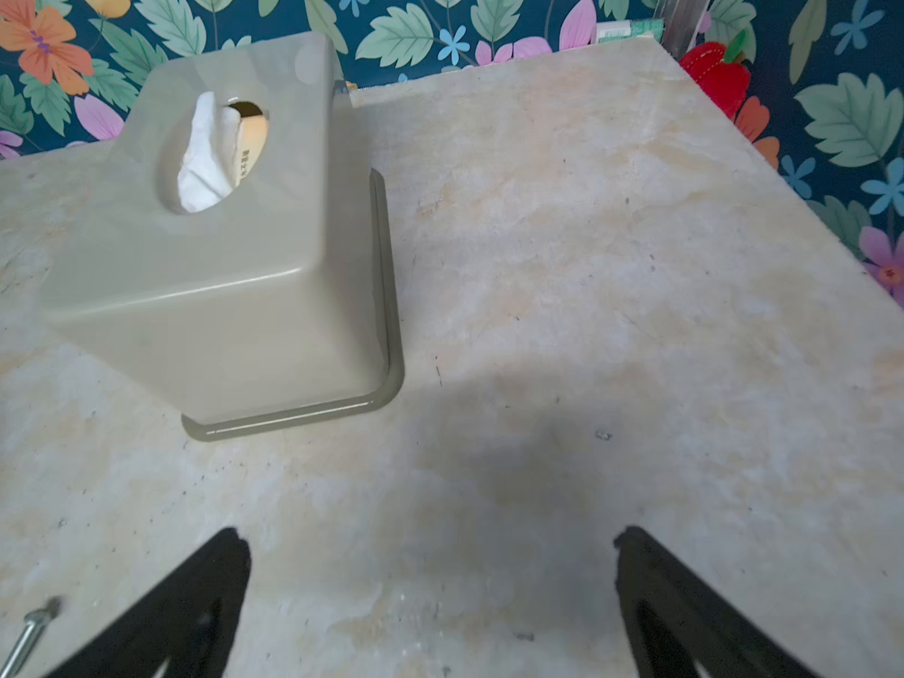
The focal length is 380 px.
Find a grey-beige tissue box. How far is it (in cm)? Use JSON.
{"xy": [225, 253], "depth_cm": 14.2}
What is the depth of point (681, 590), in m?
0.072
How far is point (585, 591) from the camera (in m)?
0.157
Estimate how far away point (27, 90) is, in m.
0.379
